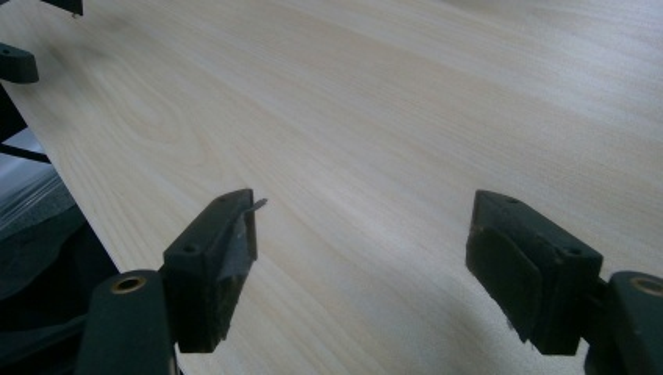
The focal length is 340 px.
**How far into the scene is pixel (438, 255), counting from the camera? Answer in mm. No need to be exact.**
128

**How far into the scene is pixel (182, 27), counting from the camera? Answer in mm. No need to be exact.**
269

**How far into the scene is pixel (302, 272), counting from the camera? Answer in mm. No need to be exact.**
137

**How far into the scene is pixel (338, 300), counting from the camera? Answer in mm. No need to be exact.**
128

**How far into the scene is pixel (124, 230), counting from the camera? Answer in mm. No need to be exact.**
170

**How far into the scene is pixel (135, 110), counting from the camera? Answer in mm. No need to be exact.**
224

